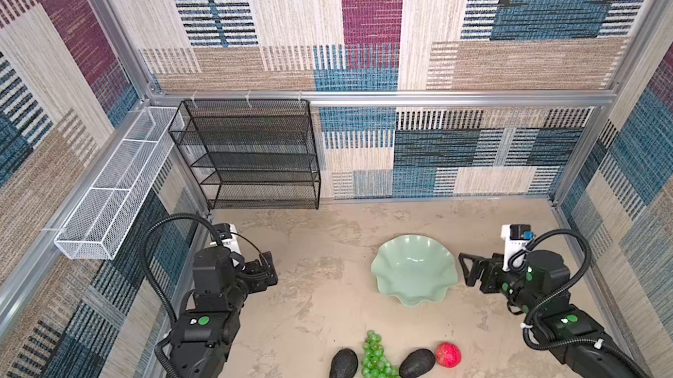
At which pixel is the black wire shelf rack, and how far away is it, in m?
(243, 154), 1.125 m
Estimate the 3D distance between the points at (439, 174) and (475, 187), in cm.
13.9
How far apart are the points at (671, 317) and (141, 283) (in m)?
1.247
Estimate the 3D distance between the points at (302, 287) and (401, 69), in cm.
63.1
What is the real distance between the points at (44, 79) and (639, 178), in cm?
126.8
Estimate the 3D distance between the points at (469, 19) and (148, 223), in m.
0.933
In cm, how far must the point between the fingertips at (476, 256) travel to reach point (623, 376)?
36.6
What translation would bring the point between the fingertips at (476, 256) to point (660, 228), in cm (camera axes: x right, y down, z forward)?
42.5, -6.3, 2.3
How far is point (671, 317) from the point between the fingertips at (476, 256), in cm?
45.1
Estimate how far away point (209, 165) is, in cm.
112.8
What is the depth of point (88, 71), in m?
0.765
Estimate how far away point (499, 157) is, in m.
1.162
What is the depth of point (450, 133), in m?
1.089
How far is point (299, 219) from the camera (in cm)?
119.1
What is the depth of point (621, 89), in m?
0.943
